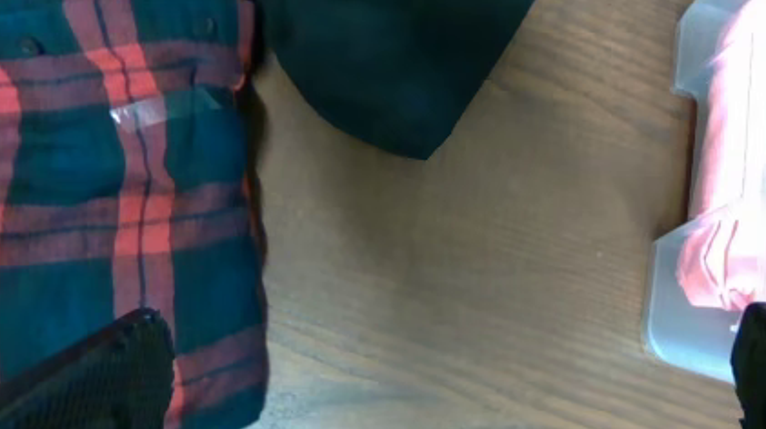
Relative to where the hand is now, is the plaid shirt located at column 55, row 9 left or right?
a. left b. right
a
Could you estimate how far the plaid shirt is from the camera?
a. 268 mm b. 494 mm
a
